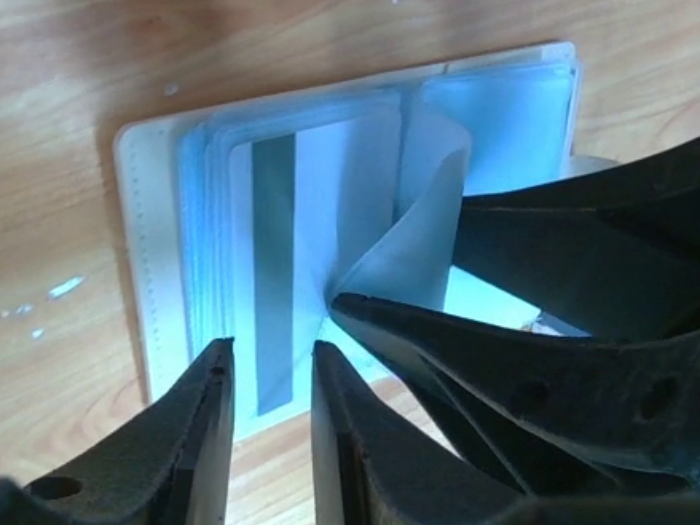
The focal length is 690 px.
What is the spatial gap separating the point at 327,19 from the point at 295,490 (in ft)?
0.512

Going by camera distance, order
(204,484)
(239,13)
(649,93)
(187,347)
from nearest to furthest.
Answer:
(204,484)
(239,13)
(187,347)
(649,93)

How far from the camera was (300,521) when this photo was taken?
0.814ft

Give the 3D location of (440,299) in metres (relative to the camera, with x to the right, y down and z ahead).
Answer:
(0.026, 0.011, 0.207)

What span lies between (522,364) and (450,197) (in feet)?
0.200

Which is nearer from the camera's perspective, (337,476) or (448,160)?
(337,476)

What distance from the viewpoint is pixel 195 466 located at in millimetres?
79

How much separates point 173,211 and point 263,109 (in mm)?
34

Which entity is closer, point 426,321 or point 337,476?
point 337,476

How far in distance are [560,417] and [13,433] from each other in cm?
13.0

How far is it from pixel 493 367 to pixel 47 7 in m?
0.119

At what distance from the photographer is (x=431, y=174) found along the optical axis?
7.52 inches

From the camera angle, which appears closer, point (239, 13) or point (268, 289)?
point (239, 13)

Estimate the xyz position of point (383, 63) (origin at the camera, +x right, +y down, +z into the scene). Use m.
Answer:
(0.009, -0.056, 0.195)

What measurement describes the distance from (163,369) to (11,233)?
56 mm

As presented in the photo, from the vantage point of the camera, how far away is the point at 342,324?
0.201 metres

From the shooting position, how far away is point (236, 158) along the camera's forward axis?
16.7cm

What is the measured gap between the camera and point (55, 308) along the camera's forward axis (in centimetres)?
16.1

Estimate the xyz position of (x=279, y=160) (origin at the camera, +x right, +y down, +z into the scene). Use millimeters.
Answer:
(-18, -26, 174)

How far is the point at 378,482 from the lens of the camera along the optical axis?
0.248 feet

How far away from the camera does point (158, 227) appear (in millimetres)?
169

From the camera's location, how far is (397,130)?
0.188 meters

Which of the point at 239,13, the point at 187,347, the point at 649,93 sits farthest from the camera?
the point at 649,93
